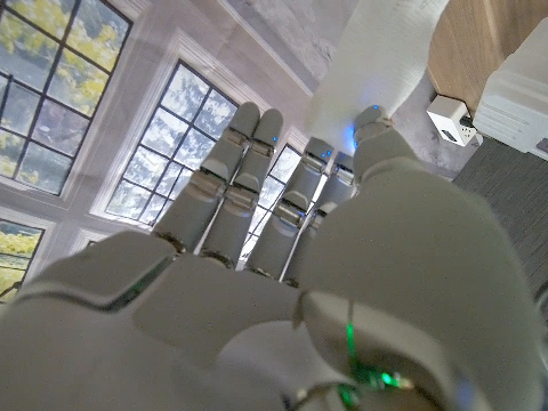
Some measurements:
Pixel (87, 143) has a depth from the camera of 37 centimeters.
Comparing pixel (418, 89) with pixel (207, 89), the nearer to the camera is pixel (207, 89).
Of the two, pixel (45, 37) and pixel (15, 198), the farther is pixel (15, 198).
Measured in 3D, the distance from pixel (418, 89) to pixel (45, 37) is 71 centimeters.
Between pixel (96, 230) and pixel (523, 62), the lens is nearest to pixel (523, 62).
